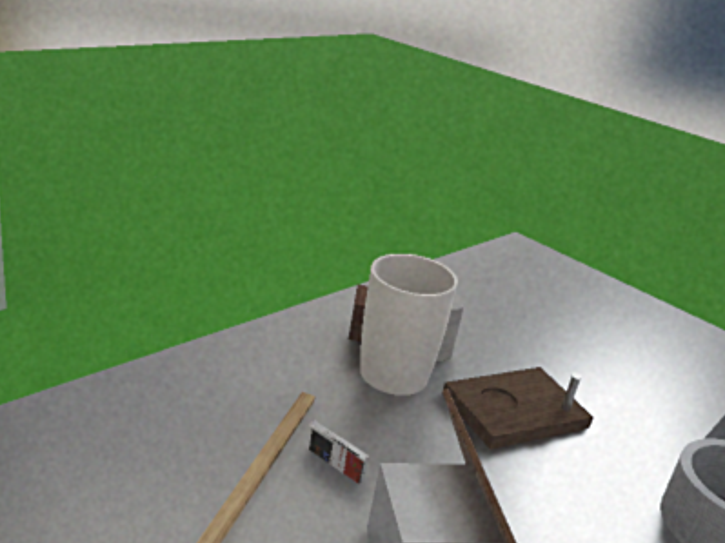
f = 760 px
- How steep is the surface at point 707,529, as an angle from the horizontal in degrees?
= 90
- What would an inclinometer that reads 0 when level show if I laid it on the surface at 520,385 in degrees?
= 1
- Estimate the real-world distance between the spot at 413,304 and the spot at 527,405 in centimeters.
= 14.4
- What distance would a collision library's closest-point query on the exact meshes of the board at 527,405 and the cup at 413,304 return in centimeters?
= 1.5
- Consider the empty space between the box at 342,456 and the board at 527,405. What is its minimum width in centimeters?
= 11.9
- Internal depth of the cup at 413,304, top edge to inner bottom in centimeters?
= 10.4
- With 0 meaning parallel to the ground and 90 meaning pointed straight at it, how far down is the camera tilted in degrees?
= 27
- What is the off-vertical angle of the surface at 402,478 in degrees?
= 90
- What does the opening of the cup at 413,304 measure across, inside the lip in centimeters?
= 7.0
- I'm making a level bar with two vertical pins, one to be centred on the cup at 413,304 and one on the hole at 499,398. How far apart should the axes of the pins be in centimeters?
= 9.7
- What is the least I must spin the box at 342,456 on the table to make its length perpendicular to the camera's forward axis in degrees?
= 37
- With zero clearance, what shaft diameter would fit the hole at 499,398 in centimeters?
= 3.3
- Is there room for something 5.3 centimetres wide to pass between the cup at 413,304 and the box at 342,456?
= yes
